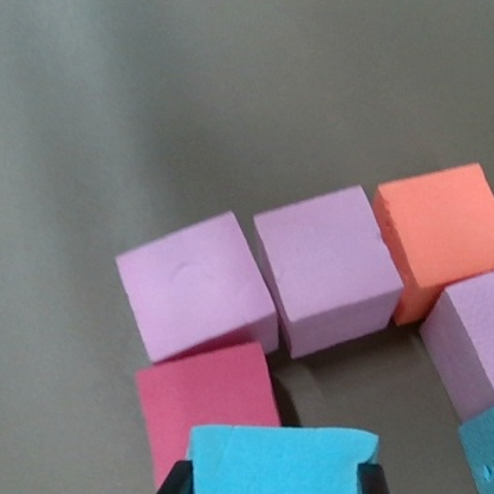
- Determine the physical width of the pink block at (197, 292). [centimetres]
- roughly 6.2cm
